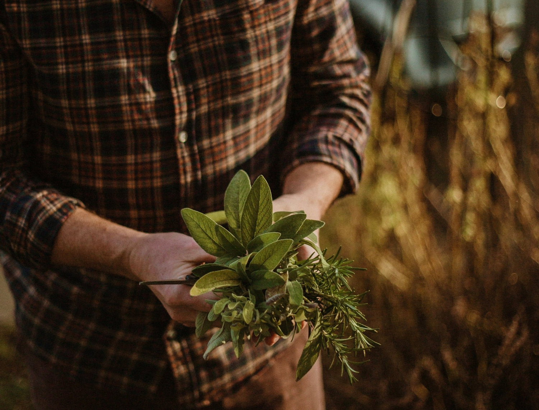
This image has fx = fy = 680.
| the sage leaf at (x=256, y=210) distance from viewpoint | 64.0 centimeters |
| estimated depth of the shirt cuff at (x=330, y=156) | 90.8 centimeters |
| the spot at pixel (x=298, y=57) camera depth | 96.5 centimeters |
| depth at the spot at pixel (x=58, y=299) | 90.2 centimeters |
